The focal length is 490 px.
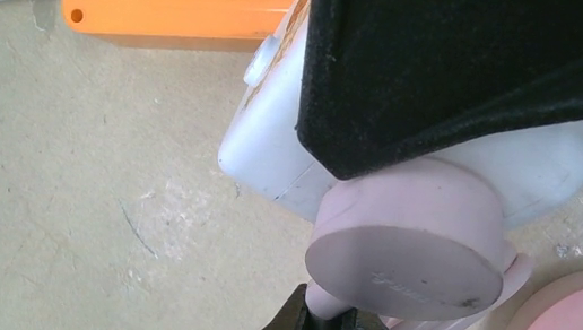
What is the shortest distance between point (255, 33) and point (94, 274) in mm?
151

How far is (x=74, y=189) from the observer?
0.264 meters

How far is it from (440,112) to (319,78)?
0.018 m

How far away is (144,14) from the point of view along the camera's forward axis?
8.65 inches

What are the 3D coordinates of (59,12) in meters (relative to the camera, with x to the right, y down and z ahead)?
(-0.114, -0.075, 0.266)

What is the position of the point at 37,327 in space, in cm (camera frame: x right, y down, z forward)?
(-13.4, 8.7, 27.1)

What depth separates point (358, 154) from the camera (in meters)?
0.080

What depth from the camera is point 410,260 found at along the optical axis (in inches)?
3.39

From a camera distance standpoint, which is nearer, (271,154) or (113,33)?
(271,154)

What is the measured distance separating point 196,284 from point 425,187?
188mm

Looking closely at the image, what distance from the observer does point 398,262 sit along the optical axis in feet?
0.288

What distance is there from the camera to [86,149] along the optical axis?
0.861 ft

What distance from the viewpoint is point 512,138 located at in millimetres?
81

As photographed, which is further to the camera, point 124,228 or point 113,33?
point 124,228

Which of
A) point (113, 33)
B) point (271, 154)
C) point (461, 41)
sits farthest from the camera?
point (113, 33)

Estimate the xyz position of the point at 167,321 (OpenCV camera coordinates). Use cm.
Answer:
(-6.2, 8.0, 25.1)

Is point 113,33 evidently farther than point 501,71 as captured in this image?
Yes

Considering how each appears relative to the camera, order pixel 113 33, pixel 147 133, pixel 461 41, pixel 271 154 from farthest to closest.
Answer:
1. pixel 147 133
2. pixel 113 33
3. pixel 271 154
4. pixel 461 41

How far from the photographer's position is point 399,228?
8.1 cm

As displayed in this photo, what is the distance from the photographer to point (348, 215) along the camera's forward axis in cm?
8.6

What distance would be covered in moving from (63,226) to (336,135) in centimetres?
22.7

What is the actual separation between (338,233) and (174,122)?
17.8 centimetres
